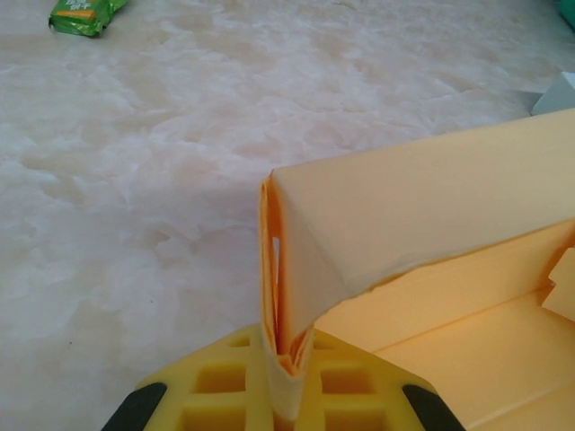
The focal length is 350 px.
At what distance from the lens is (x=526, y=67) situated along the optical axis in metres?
0.370

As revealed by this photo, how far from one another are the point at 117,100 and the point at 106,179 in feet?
0.251

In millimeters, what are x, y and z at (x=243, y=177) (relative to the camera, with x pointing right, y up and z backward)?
(-25, 26, -227)

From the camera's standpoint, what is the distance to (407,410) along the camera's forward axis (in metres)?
0.055

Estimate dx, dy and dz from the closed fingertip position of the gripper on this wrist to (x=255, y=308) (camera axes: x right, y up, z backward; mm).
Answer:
(-14, -11, -84)

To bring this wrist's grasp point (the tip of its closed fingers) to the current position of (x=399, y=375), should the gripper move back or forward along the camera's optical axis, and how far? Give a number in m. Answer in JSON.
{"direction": "back", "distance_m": 0.028}

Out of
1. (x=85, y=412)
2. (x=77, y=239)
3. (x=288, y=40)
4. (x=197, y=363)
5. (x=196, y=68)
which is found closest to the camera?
(x=197, y=363)

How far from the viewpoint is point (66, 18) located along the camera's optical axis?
0.282m

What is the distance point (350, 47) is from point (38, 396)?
355mm

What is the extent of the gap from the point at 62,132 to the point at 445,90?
0.314 meters

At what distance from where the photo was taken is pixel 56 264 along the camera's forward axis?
17.6 centimetres

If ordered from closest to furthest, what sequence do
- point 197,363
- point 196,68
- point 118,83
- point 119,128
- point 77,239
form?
point 197,363 < point 77,239 < point 119,128 < point 118,83 < point 196,68

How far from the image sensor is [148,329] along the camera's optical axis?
0.164 meters

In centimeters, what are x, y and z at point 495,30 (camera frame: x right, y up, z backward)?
(25.4, 22.3, -41.4)

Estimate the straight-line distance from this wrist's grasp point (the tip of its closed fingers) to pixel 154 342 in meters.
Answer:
0.092

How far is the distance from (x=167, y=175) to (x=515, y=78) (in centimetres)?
35.3

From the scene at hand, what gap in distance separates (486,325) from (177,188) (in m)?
0.181

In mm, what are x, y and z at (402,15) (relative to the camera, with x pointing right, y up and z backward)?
(140, 234, -404)

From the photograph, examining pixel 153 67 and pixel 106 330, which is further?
pixel 153 67

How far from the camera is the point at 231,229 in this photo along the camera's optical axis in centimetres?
20.2

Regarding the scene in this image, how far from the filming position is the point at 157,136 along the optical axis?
0.239 metres

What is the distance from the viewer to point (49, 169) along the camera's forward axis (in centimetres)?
21.0

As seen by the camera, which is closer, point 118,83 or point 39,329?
point 39,329

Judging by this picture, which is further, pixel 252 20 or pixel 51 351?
pixel 252 20

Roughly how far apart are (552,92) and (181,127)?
30.3 cm

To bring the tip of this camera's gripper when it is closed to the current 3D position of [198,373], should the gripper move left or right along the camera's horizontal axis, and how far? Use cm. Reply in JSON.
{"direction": "left", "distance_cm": 1.7}

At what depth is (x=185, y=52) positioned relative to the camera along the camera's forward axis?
0.301 m
